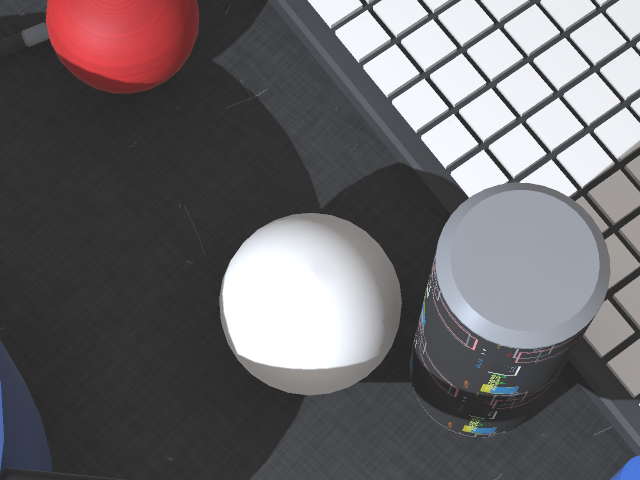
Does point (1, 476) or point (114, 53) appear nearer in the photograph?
point (1, 476)

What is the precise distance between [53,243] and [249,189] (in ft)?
0.264

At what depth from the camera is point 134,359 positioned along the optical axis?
58.1 centimetres

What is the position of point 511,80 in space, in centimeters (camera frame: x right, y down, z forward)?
(7.6, -6.4, 60.3)

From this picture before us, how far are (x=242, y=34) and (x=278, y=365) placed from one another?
0.163m

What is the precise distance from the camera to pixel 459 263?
1.489ft

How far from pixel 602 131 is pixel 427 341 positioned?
13.9cm

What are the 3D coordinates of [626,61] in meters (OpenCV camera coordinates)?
(0.123, -0.072, 0.607)

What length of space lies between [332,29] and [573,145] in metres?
0.108

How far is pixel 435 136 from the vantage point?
1.952ft

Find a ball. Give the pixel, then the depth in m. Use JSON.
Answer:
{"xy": [310, 304], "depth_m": 0.521}

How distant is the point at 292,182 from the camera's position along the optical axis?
1.989 ft

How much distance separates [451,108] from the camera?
0.602 meters

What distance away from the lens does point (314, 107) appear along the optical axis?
61.7 centimetres

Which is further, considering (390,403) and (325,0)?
(325,0)

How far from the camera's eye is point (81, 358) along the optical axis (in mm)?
581

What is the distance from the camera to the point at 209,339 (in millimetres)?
584
